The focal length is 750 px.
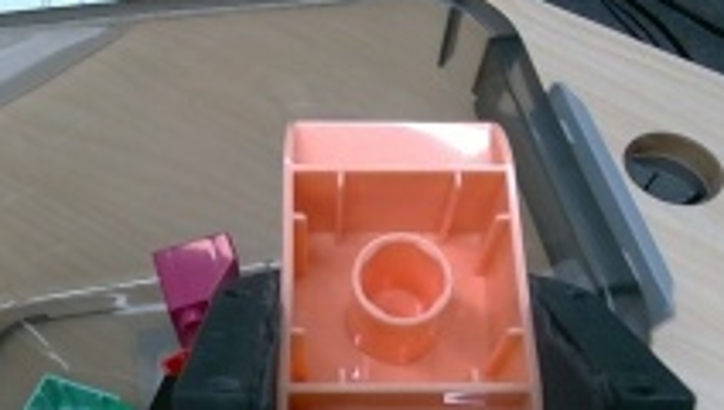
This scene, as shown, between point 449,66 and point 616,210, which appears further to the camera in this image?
point 449,66

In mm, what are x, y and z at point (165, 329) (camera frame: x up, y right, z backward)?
(-53, -83, -308)

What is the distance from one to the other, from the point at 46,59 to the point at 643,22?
1.452 metres

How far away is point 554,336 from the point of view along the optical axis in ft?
0.288

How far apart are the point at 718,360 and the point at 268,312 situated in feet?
0.918

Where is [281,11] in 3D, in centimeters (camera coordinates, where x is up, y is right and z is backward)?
(6.1, -2.6, -24.2)

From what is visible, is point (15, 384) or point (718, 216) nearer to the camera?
point (15, 384)

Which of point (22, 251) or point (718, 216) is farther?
point (718, 216)

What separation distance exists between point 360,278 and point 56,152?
20.6 cm

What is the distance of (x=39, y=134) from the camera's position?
10.35 inches

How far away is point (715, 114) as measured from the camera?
1.347 feet

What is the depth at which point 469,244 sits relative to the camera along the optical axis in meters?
0.118

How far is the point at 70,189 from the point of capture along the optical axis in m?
0.288

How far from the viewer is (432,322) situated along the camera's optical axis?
0.095m

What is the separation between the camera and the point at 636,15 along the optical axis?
1.518m

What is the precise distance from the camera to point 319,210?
115mm

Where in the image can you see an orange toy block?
(404,336)

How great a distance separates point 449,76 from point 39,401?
0.186m
